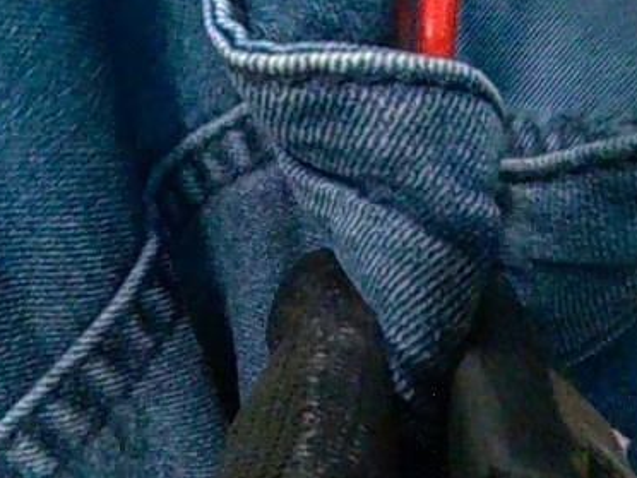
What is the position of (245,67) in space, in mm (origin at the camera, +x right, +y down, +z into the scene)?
(-7, -16, 66)

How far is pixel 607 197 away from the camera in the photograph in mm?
78

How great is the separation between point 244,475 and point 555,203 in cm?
4.5

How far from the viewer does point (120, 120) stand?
0.306 feet

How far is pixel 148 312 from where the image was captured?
0.098 meters

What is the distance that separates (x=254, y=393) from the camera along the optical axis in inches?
2.62

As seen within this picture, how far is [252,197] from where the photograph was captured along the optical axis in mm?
100

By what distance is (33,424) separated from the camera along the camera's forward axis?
9.2 centimetres

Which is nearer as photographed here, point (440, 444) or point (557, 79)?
point (440, 444)

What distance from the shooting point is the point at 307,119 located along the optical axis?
0.066 meters

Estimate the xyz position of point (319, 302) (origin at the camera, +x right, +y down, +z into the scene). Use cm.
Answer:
(0.0, 0.6, 7.1)

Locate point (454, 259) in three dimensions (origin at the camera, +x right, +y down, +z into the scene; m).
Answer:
(0.013, 0.002, 0.067)

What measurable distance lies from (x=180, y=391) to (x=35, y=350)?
2.1 cm

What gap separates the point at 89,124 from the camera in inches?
3.50

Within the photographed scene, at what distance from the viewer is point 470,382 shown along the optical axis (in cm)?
6.6

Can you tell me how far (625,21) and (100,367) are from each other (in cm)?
9.4

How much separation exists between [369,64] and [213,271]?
0.050m

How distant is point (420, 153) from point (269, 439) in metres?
0.030

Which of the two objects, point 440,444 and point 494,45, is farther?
point 494,45
